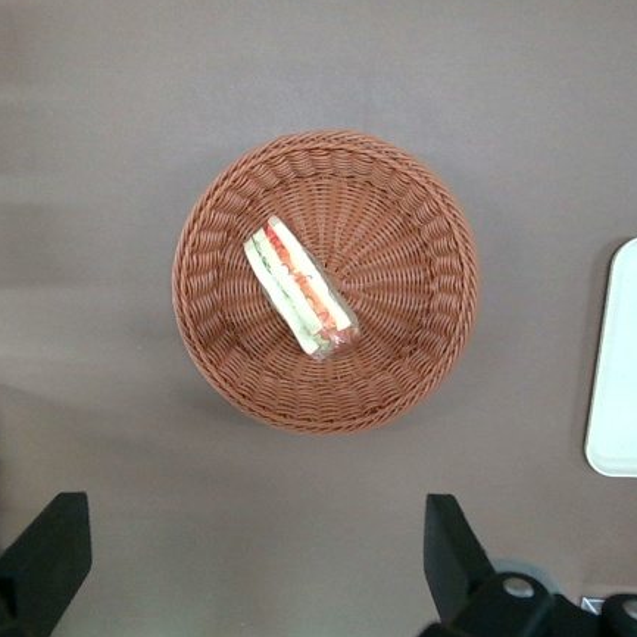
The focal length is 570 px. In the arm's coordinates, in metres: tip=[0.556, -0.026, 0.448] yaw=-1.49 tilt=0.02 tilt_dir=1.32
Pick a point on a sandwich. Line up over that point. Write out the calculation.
Sandwich: pixel (300, 289)
Where the gripper would land: (295, 319)
Error right in the image ≈ 0.005 m
Error up in the image ≈ 0.025 m
Image right, in the arm's axes = (cos(yaw), sin(yaw)) = (cos(-1.49), sin(-1.49)) = (0.081, -0.997)
Image up, in the arm's axes = (-sin(yaw), cos(yaw)) = (0.997, 0.081)
Move = error right * image right + error up * image up = 0.005 * (0.081, -0.997) + 0.025 * (0.997, 0.081) = (0.025, -0.003) m
New position = tip + move = (0.556, -0.026) + (0.025, -0.003) = (0.581, -0.029) m
Distance to move = sqrt(0.025^2 + (-0.003)^2) = 0.025 m
Lined up already (within 0.02 m)? 0.025 >= 0.02, so no
